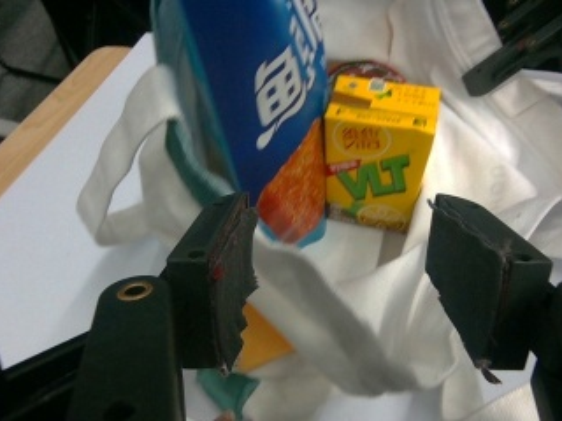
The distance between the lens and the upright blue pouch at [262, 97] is 17.3 cm.
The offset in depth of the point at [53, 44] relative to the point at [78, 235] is 140.8 cm.
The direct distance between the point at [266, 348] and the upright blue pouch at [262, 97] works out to 12.0 cm.
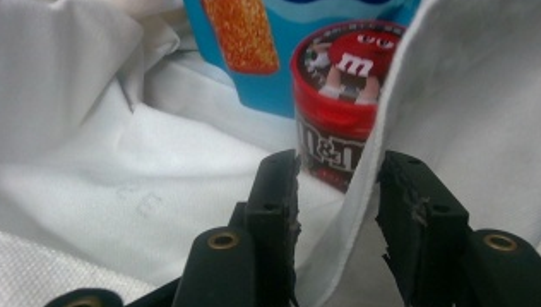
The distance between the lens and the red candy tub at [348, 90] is 14.4 cm.
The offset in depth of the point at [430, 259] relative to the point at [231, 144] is -9.6 cm.
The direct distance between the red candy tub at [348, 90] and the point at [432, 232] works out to 8.5 cm.
